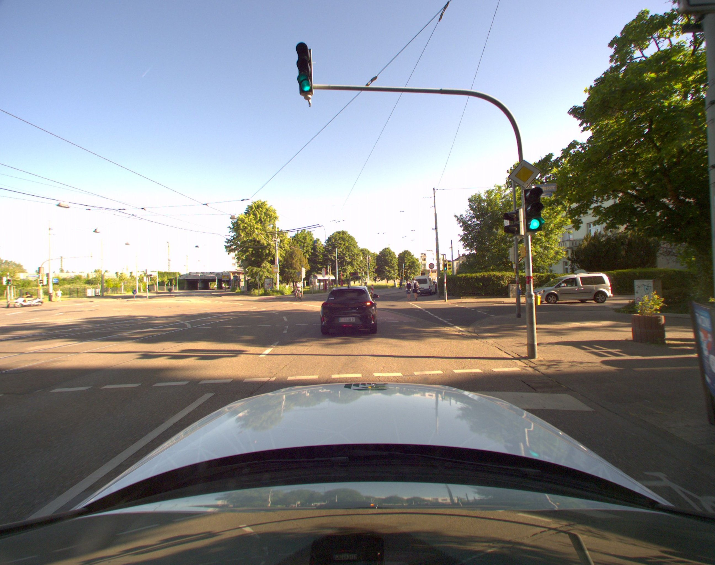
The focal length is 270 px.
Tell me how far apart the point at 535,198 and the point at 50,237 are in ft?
177

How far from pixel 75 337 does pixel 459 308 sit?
50.4 ft

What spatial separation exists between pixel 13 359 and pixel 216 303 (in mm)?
18951

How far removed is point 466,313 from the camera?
12.2 m

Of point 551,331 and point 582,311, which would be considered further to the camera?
point 582,311

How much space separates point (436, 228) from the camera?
2629 cm

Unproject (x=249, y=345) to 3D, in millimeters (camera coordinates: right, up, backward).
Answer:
(-2827, -1590, -6708)

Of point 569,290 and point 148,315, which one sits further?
point 569,290

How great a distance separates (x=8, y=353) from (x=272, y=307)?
11.8 meters

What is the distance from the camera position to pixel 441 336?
24.0 ft

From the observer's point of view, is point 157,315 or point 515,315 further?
point 157,315

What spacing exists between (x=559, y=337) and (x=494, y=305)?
910 cm

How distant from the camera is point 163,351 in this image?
6.27 meters

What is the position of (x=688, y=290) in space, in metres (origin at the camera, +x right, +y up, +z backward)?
(13.23, -0.38, -10.85)

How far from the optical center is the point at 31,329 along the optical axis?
1044 centimetres

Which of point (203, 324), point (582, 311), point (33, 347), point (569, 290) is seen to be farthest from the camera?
point (569, 290)

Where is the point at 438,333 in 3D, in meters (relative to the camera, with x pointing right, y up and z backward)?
(2.22, -1.52, -7.87)

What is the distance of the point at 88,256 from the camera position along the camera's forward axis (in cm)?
3208

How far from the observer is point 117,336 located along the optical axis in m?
8.33

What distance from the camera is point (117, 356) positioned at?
583 centimetres

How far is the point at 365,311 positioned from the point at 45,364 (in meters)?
6.78

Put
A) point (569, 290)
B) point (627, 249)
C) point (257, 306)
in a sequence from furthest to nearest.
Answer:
1. point (627, 249)
2. point (257, 306)
3. point (569, 290)

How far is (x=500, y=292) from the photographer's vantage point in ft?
69.8
